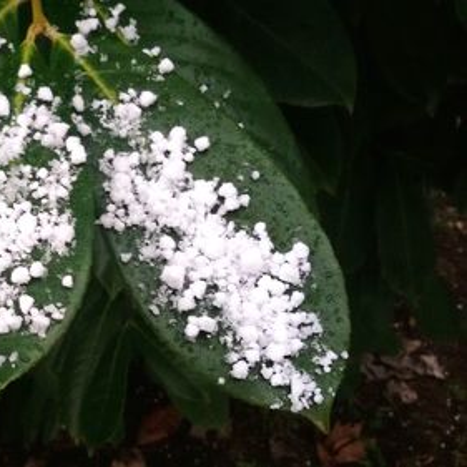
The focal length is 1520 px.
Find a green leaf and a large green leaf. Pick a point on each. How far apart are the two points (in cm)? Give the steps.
Green leaf: at (261, 208), depth: about 45.4 cm
Large green leaf: at (40, 286), depth: about 43.7 cm
Offset across the image: about 7.0 cm
Depth offset = 45.4 - 43.7 = 1.7 cm
Straight-line distance = sqrt(offset across the image^2 + depth offset^2) = sqrt(7.0^2 + 1.7^2) = 7.2 cm
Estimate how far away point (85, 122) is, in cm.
46.3
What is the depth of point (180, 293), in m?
0.446
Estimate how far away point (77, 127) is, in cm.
46.1
